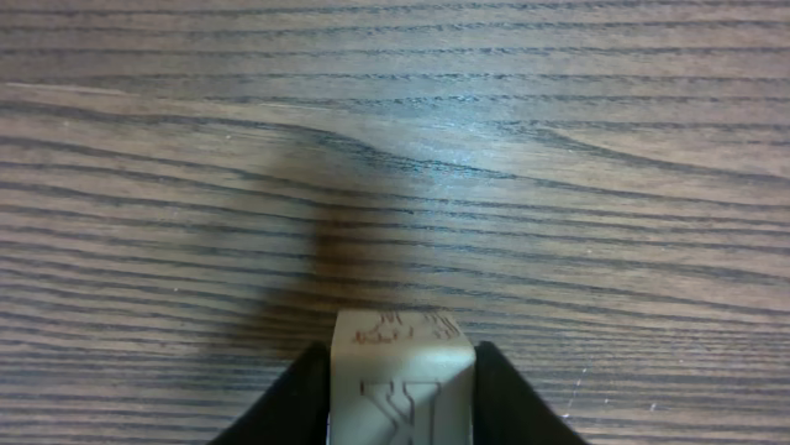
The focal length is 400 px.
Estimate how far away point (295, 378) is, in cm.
7.4
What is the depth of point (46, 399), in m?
0.111
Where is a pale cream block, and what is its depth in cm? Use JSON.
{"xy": [401, 351], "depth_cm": 8.2}
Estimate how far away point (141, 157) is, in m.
0.110
